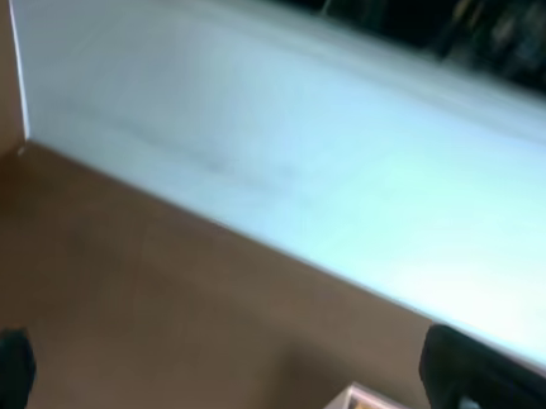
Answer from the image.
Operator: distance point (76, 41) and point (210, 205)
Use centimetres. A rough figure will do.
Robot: approximately 36 cm
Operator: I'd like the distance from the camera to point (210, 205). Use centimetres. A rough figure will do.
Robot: approximately 77 cm
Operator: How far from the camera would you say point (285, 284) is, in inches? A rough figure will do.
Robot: approximately 28 in
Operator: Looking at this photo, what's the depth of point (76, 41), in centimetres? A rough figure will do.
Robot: approximately 63 cm
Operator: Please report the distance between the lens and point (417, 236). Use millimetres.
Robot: approximately 676 mm
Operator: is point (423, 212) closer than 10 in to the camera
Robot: no
